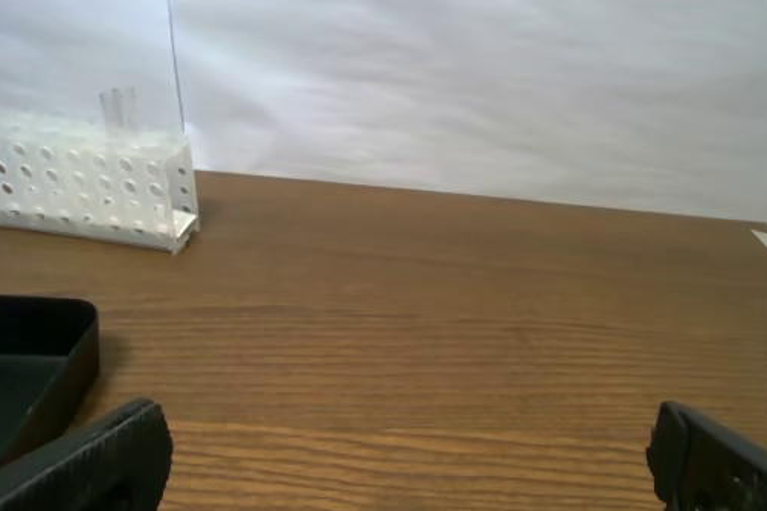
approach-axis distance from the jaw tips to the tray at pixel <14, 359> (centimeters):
15.0
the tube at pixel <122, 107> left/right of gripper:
left
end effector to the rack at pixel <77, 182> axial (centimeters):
30.4
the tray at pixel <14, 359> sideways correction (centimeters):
26.3 to the left
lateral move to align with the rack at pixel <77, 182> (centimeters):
29.9 to the left
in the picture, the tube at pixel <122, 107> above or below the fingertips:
above
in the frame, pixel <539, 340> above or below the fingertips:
above
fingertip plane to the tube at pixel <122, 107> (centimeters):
34.6
